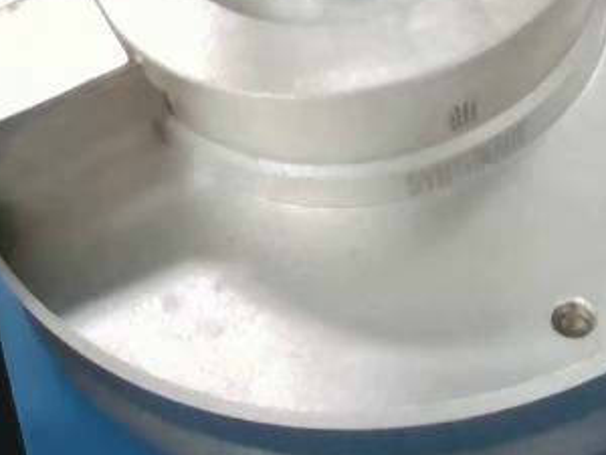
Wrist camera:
- camera-to-pixel (382, 360) distance: 17.2 cm
- straight-line distance pixel (487, 286) to pixel (95, 371): 5.9 cm
- straight-line distance pixel (382, 360) to pixel (81, 439): 6.3 cm
- pixel (552, 81) range from camera: 17.9 cm
- depth reading for pixel (81, 439): 20.9 cm
- camera-to-pixel (95, 371) distance: 18.6 cm
